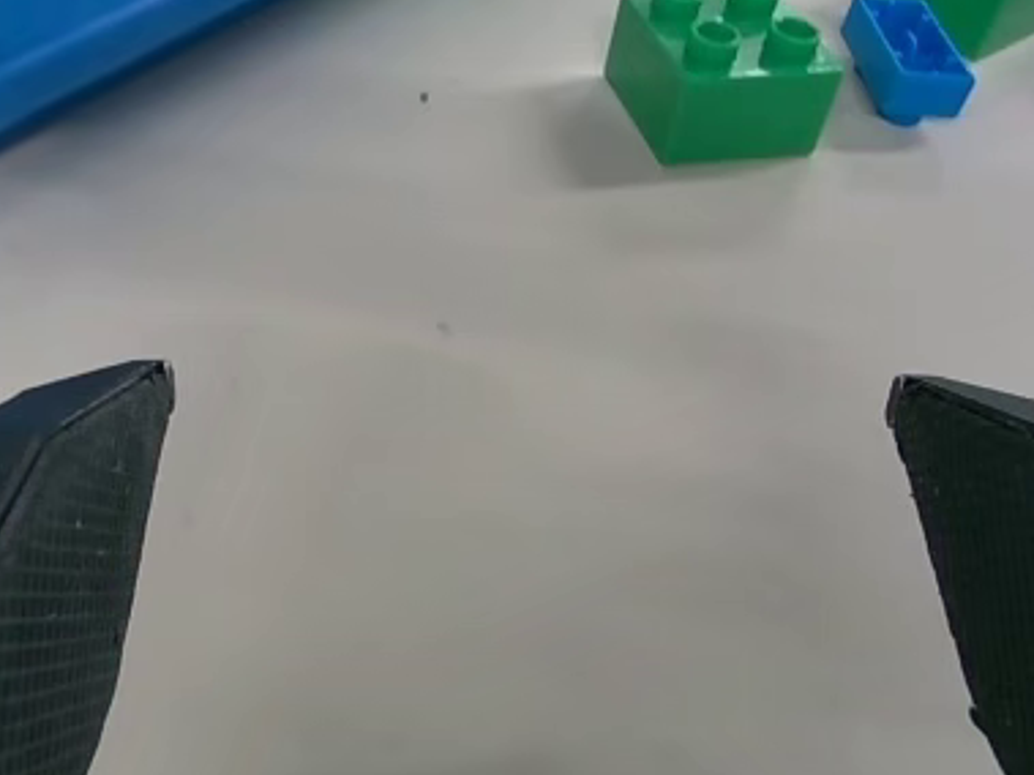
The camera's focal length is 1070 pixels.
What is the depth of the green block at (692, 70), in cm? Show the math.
True span ≈ 4.4 cm
Endpoints: (606, 73), (841, 65)
Span in the image = √((841 - 606)² + (73 - 65)²) = 235 px
Depth = focal length · true span / span in the image = 1070 · 4.4 / 235 = 20.0 cm
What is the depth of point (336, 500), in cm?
13.5
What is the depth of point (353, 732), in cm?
10.9
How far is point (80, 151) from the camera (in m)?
0.187
